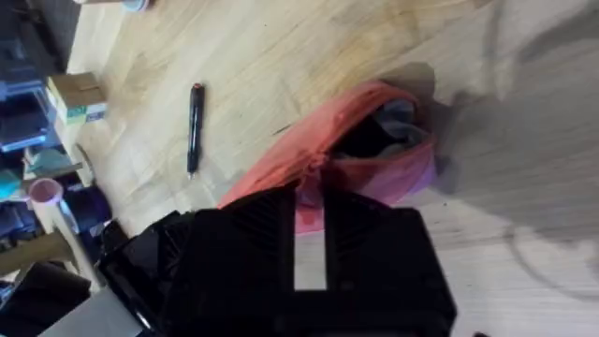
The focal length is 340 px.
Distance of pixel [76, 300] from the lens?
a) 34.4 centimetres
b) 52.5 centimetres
a
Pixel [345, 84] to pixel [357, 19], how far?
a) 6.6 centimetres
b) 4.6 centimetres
b
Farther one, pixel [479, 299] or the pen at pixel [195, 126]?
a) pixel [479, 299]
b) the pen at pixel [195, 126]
b
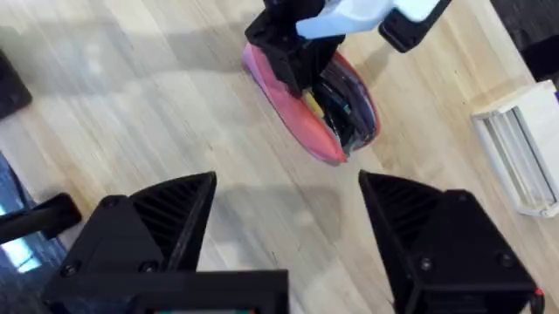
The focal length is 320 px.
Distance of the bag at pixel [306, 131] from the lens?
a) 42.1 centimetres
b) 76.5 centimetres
a
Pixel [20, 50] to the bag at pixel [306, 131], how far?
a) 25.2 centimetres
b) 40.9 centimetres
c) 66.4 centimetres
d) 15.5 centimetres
b
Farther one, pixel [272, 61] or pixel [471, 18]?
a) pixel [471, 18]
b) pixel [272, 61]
a
